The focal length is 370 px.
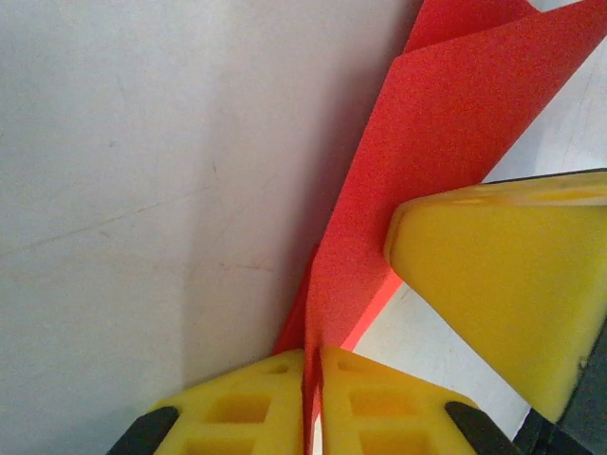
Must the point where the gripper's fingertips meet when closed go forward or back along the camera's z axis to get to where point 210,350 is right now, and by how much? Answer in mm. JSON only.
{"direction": "back", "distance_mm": 20}

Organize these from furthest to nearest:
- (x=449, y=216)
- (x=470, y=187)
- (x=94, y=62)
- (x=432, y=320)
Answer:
(x=432, y=320) > (x=470, y=187) > (x=449, y=216) > (x=94, y=62)

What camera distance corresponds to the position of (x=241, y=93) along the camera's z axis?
6.5cm

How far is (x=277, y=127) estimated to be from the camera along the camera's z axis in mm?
72

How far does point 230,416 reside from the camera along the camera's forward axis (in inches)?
2.69

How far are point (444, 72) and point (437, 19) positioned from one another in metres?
0.016

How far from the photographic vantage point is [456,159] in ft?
0.307

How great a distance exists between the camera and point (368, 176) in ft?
0.277

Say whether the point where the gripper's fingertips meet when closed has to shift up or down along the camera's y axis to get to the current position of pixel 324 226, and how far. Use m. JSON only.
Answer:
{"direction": "up", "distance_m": 0.035}

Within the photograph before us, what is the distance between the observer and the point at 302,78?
73mm

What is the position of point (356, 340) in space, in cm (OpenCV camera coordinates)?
(1.4, 3.1, 10.3)

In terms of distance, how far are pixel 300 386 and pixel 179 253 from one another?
34 millimetres

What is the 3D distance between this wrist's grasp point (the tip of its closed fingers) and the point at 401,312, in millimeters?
43

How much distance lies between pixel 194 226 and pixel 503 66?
0.271 ft

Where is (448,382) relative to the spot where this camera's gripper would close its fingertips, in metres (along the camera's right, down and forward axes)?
(0.064, 0.036, 0.076)

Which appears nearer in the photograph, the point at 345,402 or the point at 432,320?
the point at 345,402

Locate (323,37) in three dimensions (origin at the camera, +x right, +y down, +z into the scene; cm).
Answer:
(0.4, -3.8, 7.4)

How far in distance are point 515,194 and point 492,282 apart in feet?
0.062

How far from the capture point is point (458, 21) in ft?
0.310

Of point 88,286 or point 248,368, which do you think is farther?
point 248,368

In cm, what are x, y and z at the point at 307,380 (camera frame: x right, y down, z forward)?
(0.1, 3.1, 7.5)

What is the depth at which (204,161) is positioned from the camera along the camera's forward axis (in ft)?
0.208

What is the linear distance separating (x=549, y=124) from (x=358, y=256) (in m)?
0.153

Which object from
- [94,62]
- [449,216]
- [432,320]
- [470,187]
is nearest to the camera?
[94,62]

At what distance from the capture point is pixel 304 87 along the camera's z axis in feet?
0.242

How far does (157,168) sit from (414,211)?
0.050 meters
